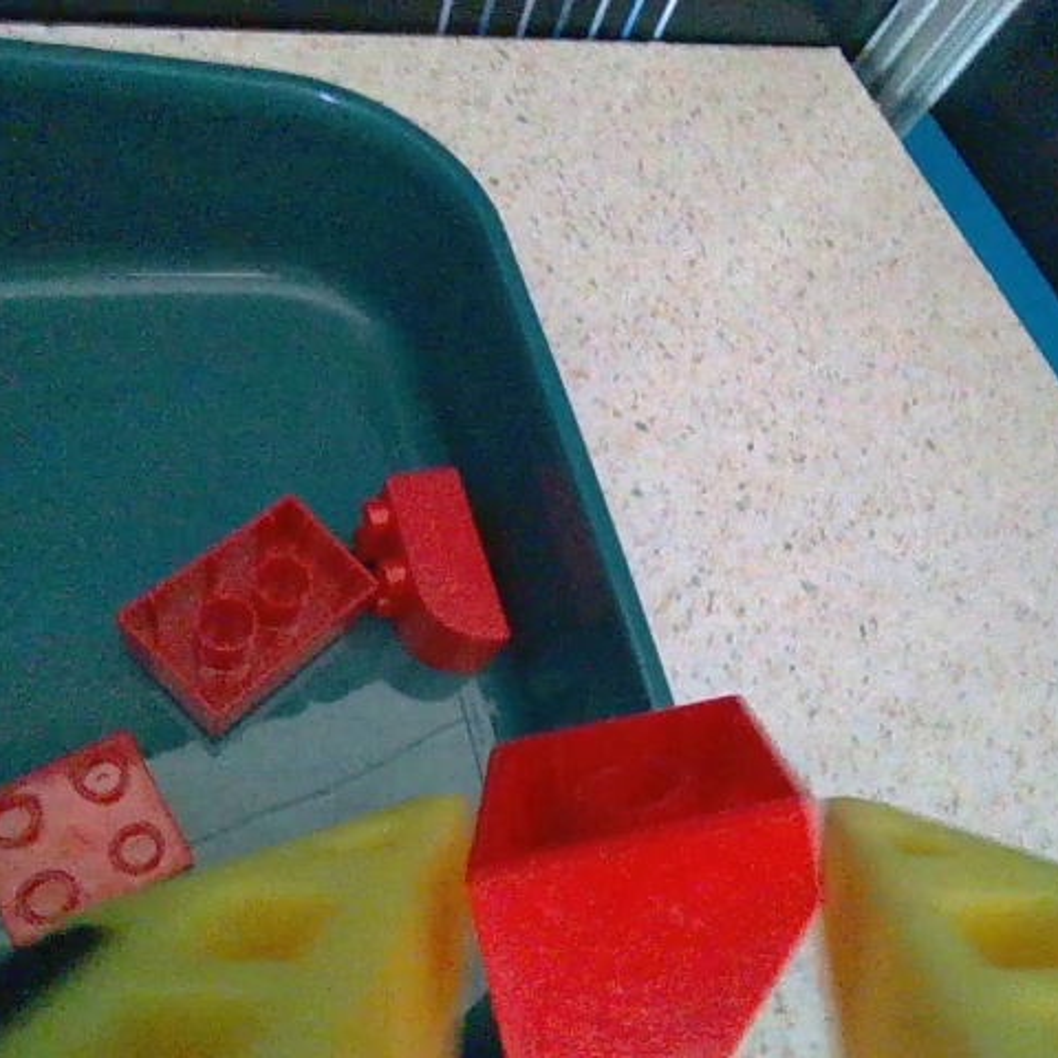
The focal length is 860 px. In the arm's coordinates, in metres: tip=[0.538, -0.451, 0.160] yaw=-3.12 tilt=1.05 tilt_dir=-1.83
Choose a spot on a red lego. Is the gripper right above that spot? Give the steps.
Red lego: pixel (635, 882)
Spot straight below the gripper: (641, 843)
Error right in the image ≈ -0.003 m
Error up in the image ≈ -0.005 m
Image right, in the arm's axes = (cos(yaw), sin(yaw)) = (cos(-3.12), sin(-3.12)) = (-1.000, -0.022)
Image up, in the arm's axes = (-sin(yaw), cos(yaw)) = (0.022, -1.000)
Move = error right × image right + error up × image up = -0.003 × (-1.000, -0.022) + (-0.005) × (0.022, -1.000) = (0.003, 0.005) m
New position = tip + move = (0.538, -0.451) + (0.003, 0.005) = (0.541, -0.446) m
Distance to move = √(0.003² + 0.005²) = 0.006 m
Lined up (within 0.02 m)? 0.006 < 0.02, so yes
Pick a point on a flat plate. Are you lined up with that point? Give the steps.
Flat plate: pixel (234, 607)
Spot straight below the gripper: (641, 843)
Error right in the image ≈ -0.050 m
Error up in the image ≈ 0.063 m
Image right, in the arm's axes = (cos(yaw), sin(yaw)) = (cos(-3.12), sin(-3.12)) = (-1.000, -0.022)
Image up, in the arm's axes = (-sin(yaw), cos(yaw)) = (0.022, -1.000)
Move = error right × image right + error up × image up = -0.050 × (-1.000, -0.022) + 0.063 × (0.022, -1.000) = (0.051, -0.062) m
New position = tip + move = (0.538, -0.451) + (0.051, -0.062) = (0.589, -0.513) m
Distance to move = √(0.051² + (-0.062)²) = 0.080 m
Lined up (within 0.02 m)? 0.080 ≥ 0.02, so no
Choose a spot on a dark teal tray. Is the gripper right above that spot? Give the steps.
Dark teal tray: pixel (565, 441)
Spot straight below the gripper: (641, 843)
Error right in the image ≈ 0.013 m, ignoring height (the point only appears left of the landing spot because of the viewpoint)
Error up in the image ≈ 0.100 m
Image right, in the arm's axes = (cos(yaw), sin(yaw)) = (cos(-3.12), sin(-3.12)) = (-1.000, -0.022)
Image up, in the arm's axes = (-sin(yaw), cos(yaw)) = (0.022, -1.000)
Move = error right × image right + error up × image up = 0.013 × (-1.000, -0.022) + 0.100 × (0.022, -1.000) = (-0.011, -0.100) m
New position = tip + move = (0.538, -0.451) + (-0.011, -0.100) = (0.527, -0.551) m
Distance to move = √((-0.011)² + (-0.100)²) = 0.101 m
Lined up (within 0.02 m)? 0.101 ≥ 0.02, so no
